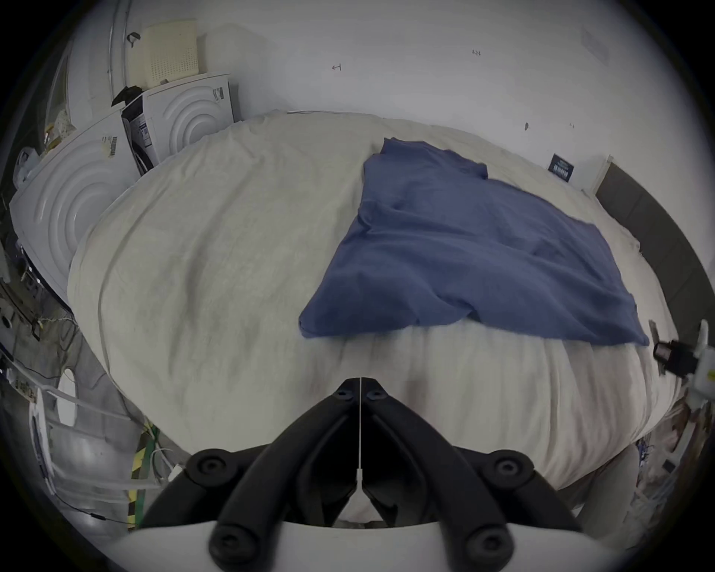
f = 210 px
Q: Give me the range from the camera to the spot at column 225, row 219. Use cm.
A: 23.2 cm, roughly.
Q: How far do you reckon the spot at column 413, row 203 is from the spot at column 225, row 219 in cm?
A: It's about 24.4 cm.
Q: which is deeper the spot at column 448, row 277 or the spot at column 413, row 203
A: The spot at column 413, row 203.
Q: Would you say the spot at column 346, row 200 or the spot at column 186, row 296 is farther from the camera?
A: The spot at column 346, row 200 is further away.
Q: Tell me the distance from the camera to the spot at column 261, row 262. Use cm.
A: 19.2 cm from the camera.
Q: If you stretched a string from the spot at column 261, row 262 straight to the spot at column 186, row 296, how long would it be in cm?
A: 8.7 cm or so.
Q: What's the distance to the spot at column 309, row 140 from the camera position in cm?
A: 42.0 cm, roughly.
